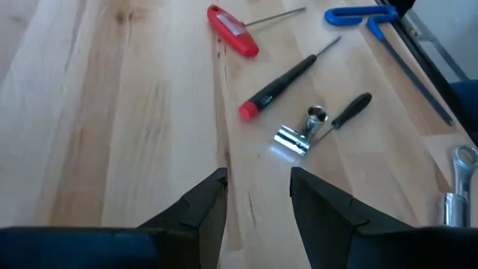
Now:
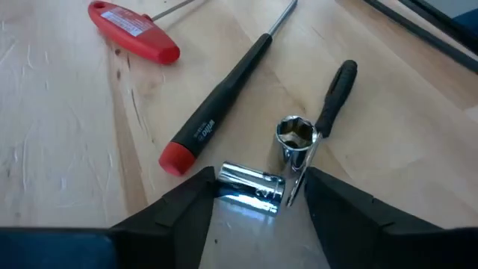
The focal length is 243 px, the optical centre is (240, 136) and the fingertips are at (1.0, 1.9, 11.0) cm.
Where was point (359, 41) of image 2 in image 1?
[372, 75]
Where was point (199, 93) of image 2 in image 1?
[263, 79]
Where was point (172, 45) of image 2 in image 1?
[255, 46]
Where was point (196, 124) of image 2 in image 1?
[263, 95]
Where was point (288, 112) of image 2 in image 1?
[315, 103]
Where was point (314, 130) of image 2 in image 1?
[327, 117]
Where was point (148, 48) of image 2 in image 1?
[240, 45]
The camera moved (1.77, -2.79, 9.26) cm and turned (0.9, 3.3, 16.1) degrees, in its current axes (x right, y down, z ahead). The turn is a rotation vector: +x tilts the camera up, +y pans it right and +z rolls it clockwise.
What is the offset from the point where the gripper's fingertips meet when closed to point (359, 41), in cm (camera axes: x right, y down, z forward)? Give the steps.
Same point in image 1: (372, 75)
Lens distortion: small
Without the rotation = (372, 75) rotated by (-0.9, -3.3, -16.1) degrees = (333, 49)
Disparity in x = 333 - 359 = -26 px
Pixels from centre = 333 - 240 = 93 px
Depth = (focal length × move right - pixels from centre × move ahead) / disparity = (243 × 1.77 - 93 × 9.26) / (-26) = (430.11 - 861.18) / (-26) = -431.07 / (-26) = 16.6 cm
Right of the camera = (x - centre x) × depth / focal length = (359 - 240) × 16.6 / 243 = 8.1 cm
Down from the camera = (y - centre y) × depth / focal length = (41 - 136) × 16.6 / 243 = -6.5 cm
Offset = (right, down, depth) - fingertips = (8.1, -6.5, 16.6) - (1.0, 1.9, 11.0) = (7.1, -8.4, 5.6) cm
Between the fingers? no
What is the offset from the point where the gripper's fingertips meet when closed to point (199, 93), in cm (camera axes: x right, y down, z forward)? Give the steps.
Same point in image 1: (263, 79)
Lens distortion: small
Without the rotation = (263, 79) rotated by (-0.9, -3.3, -16.1) degrees = (233, 81)
Disparity in x = 233 - 199 = 34 px
Pixels from centre = 233 - 240 = -7 px
Depth = (focal length × move right - pixels from centre × move ahead) / disparity = (243 × 1.77 - (-7) × 9.26) / 34 = (430.11 - (-64.82)) / 34 = 494.93 / 34 = 14.6 cm
Right of the camera = (x - centre x) × depth / focal length = (199 - 240) × 14.6 / 243 = -2.5 cm
Down from the camera = (y - centre y) × depth / focal length = (93 - 136) × 14.6 / 243 = -2.6 cm
Offset = (right, down, depth) - fingertips = (-2.5, -2.6, 14.6) - (1.0, 1.9, 11.0) = (-3.5, -4.5, 3.6) cm
Between the fingers? no
